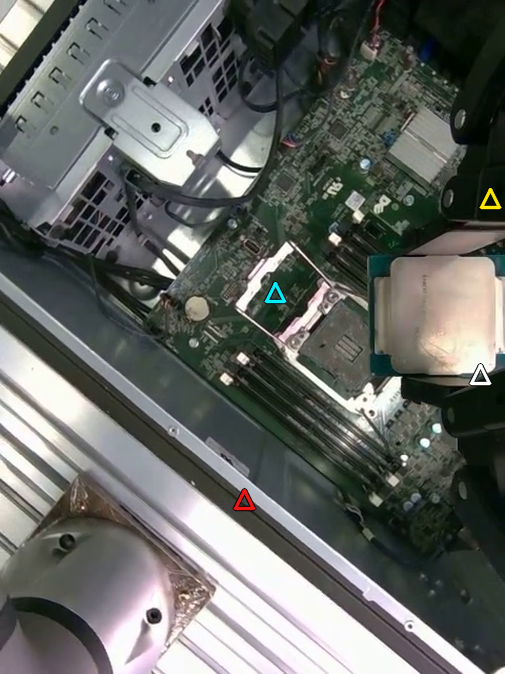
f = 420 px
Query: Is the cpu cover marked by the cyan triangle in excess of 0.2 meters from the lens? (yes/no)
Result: Yes.
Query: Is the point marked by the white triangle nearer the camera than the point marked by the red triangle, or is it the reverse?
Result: The point marked by the white triangle.
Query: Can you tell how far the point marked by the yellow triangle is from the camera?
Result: Approximately 0.092 meters.
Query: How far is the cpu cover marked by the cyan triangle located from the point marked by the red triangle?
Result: Approximately 0.184 meters.
